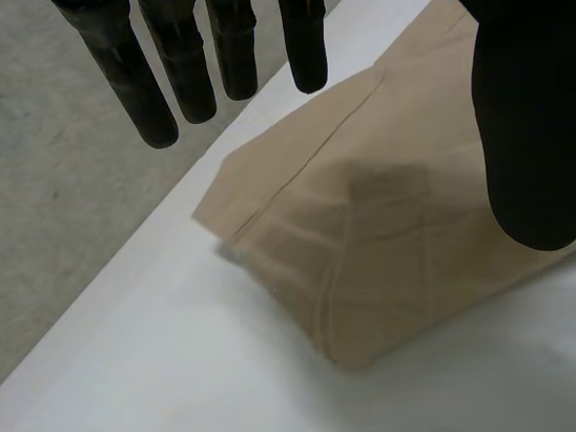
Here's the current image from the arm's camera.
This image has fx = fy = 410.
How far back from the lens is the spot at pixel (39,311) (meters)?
0.512 meters
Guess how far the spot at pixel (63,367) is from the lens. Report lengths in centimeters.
43.2 centimeters
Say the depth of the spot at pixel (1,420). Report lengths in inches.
17.2 inches
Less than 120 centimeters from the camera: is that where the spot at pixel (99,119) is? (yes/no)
Yes
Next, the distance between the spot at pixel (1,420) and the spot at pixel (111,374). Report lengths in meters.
0.162 meters
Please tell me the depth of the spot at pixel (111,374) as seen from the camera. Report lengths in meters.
0.376 meters
